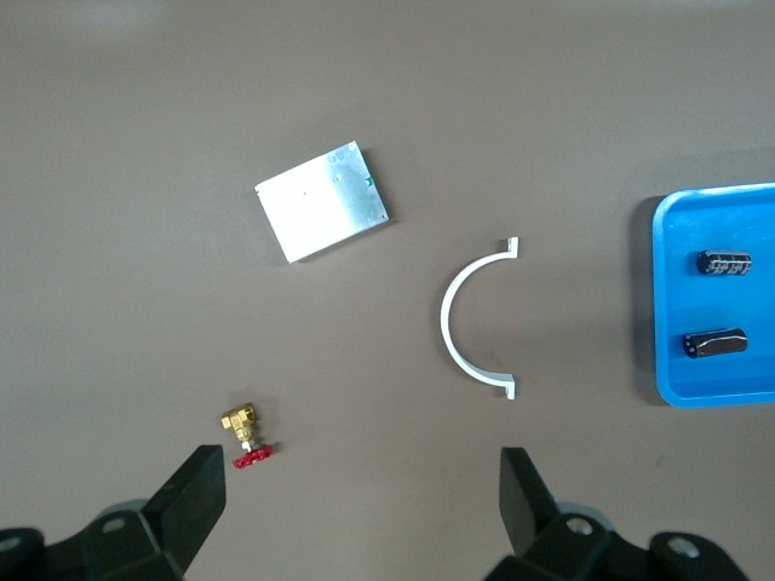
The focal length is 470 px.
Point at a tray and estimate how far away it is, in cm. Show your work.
Position in the image: (728, 309)
Edge pixels: (712, 188), (712, 406)
Size in pixels = 406 − 188 = 218 px
Actual size ≈ 26.2 cm
Depth = focal length × actual size / size in pixels = 470 × 26.2 / 218 = 56.5 cm
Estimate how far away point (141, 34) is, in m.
0.57
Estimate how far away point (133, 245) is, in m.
0.60
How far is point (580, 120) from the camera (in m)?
0.56
